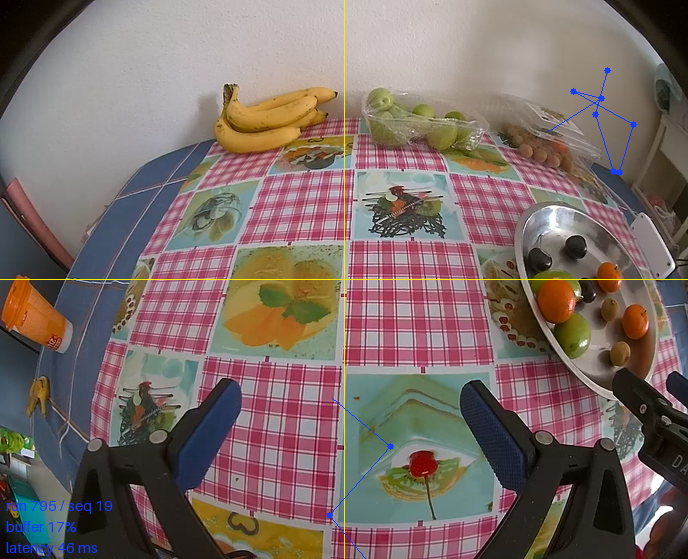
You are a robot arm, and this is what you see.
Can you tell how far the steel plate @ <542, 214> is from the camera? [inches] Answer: The camera is 8.8in from the steel plate @ <542, 214>.
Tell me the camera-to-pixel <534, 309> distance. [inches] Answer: Maybe 6.6in.
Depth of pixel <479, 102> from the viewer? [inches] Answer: Depth: 13.4in.
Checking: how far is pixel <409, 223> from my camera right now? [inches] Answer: Roughly 10.2in from the viewpoint.
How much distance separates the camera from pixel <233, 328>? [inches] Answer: Roughly 8.5in from the viewpoint.
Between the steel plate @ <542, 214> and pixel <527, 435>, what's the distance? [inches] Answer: Around 10.5in.
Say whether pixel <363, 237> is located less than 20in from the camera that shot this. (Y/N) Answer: Y.
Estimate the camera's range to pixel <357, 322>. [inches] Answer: The depth is 8.3in.
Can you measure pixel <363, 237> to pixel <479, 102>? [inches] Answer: Roughly 15.5in.
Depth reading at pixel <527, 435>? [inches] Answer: Roughly 2.4in.
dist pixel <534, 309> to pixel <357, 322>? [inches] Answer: Approximately 5.6in.
